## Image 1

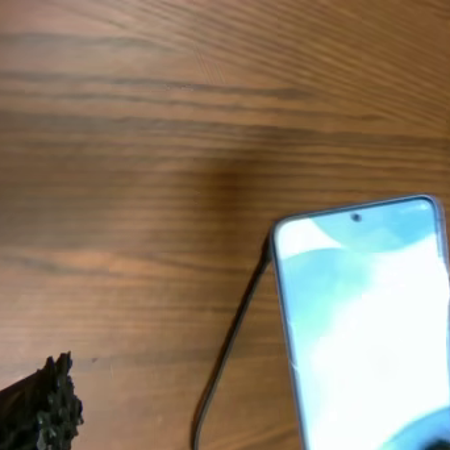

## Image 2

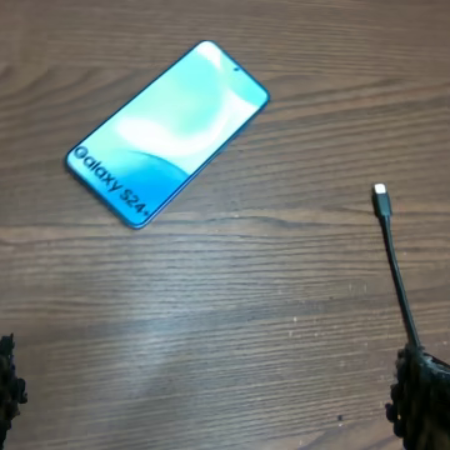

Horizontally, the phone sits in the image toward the left.
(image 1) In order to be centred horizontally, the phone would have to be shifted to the left.
